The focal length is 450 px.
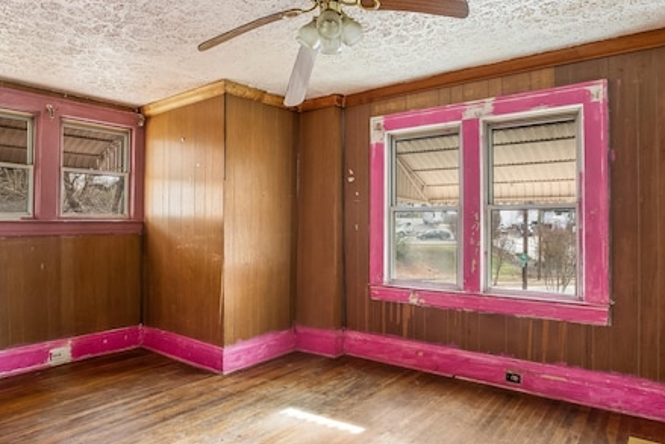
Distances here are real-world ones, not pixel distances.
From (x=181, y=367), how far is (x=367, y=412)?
75.8 inches

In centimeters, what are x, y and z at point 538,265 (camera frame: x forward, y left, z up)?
(366, -166, -35)

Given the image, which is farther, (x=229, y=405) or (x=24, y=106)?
(x=24, y=106)

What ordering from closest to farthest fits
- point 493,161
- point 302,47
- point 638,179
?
1. point 302,47
2. point 638,179
3. point 493,161

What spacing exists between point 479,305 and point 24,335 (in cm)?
403

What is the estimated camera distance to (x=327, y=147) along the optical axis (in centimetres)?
469

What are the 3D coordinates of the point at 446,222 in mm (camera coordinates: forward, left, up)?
(4118, -1032, 1)

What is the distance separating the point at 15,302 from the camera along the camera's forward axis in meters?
4.05

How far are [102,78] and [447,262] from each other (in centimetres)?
346

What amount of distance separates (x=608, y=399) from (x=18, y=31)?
4731 millimetres

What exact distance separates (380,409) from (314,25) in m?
2.58

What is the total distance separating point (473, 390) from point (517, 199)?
157 cm

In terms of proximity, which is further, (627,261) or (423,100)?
(423,100)

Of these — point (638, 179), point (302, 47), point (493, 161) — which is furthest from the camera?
point (493, 161)

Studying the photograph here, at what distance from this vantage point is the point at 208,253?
4239mm

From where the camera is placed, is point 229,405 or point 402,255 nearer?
point 229,405

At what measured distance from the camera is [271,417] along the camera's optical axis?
315 cm

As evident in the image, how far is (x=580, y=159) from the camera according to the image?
3365 millimetres

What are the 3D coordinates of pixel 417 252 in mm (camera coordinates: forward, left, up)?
(4326, -809, -287)

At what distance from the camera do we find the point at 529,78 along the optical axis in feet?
11.8

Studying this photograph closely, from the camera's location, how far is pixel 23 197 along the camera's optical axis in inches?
165

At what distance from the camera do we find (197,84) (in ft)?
13.7

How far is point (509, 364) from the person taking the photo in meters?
3.64
